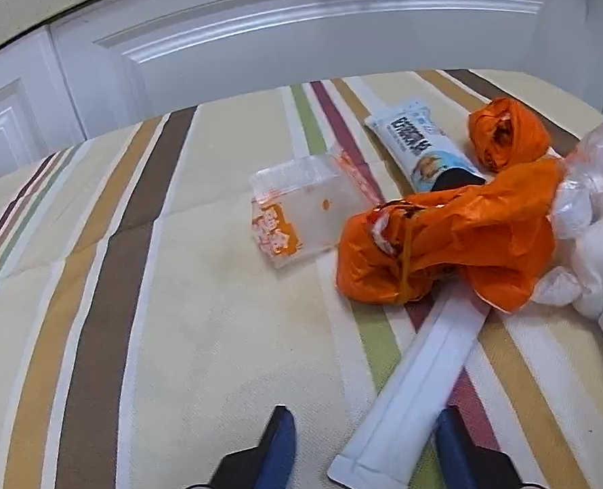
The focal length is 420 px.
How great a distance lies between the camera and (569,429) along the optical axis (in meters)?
0.101

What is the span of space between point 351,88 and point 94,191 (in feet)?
0.791

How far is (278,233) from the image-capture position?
0.561 ft

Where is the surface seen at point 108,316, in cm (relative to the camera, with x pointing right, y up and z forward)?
(-9.2, -3.0, 18.2)

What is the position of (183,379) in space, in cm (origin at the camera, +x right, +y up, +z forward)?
(-4.5, -4.8, 14.6)

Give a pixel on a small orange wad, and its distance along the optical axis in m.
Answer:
(506, 132), 0.202 m

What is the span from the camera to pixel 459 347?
0.429 feet

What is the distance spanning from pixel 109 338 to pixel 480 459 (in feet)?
0.515

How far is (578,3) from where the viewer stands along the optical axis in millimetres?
514

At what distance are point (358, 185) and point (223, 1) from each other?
39.2cm

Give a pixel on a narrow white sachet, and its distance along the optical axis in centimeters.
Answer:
[414,398], 11.9 centimeters

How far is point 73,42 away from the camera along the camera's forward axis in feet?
1.365

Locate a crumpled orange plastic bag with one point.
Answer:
(454, 244)

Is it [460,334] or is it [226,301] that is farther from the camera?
[226,301]

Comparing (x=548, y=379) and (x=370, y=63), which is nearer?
(x=548, y=379)

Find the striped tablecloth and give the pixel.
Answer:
[28, 297]

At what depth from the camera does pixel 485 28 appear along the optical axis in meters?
0.530

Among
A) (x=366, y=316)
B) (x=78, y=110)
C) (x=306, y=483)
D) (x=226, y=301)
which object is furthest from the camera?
(x=78, y=110)

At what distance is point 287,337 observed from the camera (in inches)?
6.03

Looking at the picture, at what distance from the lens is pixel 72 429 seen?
0.444 ft

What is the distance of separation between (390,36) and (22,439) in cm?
57.4

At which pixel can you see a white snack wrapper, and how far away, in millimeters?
(421, 143), 204 millimeters
